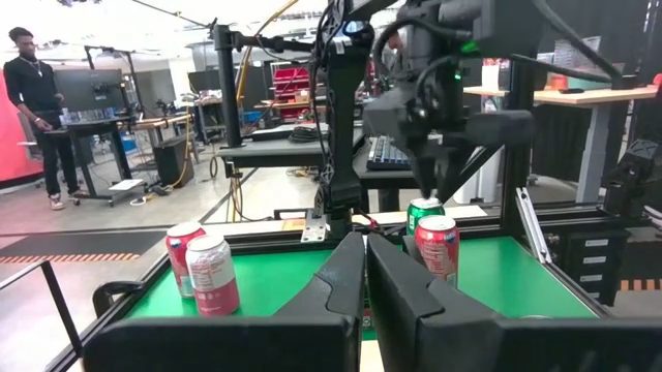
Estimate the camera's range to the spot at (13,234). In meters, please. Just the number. 3.21
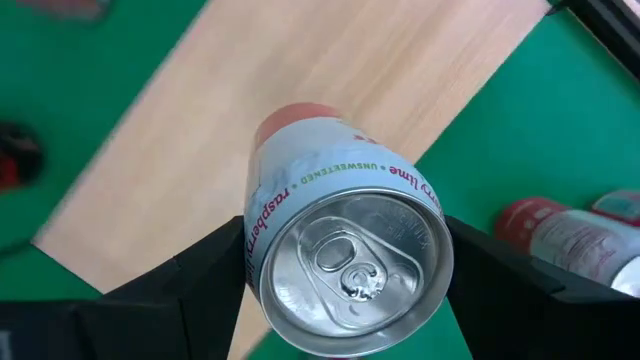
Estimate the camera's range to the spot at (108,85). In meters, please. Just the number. 0.29
